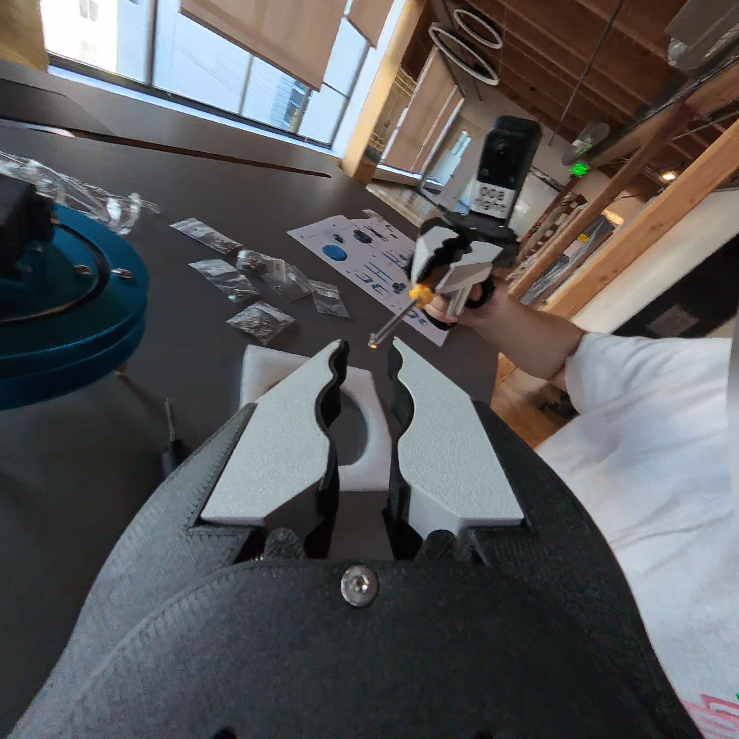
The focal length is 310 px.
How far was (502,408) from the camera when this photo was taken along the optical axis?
2.98 meters

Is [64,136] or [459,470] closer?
[459,470]

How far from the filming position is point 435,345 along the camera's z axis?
45.2 centimetres

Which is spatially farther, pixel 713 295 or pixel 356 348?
pixel 713 295

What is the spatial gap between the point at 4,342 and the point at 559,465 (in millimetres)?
432

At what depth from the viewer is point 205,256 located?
32.5cm

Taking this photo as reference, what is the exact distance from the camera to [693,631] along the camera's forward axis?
19.6 centimetres

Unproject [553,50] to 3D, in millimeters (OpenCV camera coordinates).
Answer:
(2625, -4545, 4419)

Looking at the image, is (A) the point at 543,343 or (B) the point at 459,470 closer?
(B) the point at 459,470

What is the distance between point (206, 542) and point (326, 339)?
0.28 m

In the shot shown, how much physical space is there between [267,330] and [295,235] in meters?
0.25

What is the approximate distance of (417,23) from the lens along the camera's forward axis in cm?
472.3

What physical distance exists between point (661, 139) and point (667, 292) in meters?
1.75

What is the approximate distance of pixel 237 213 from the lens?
0.42 m

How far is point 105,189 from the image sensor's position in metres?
0.32

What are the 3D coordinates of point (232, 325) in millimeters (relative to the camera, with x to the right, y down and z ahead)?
(-121, -39, 273)

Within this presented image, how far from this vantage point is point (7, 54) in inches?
72.76
